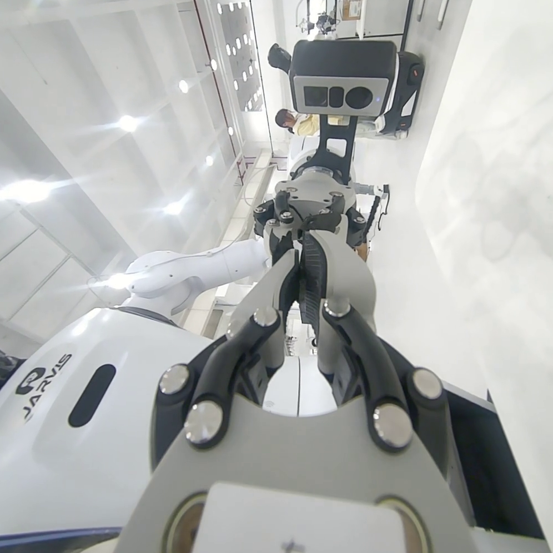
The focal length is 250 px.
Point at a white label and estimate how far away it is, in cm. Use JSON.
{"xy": [246, 522], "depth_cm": 4.5}
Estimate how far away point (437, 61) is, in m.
2.034
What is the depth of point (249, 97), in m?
6.566
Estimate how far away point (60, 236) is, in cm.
353.5
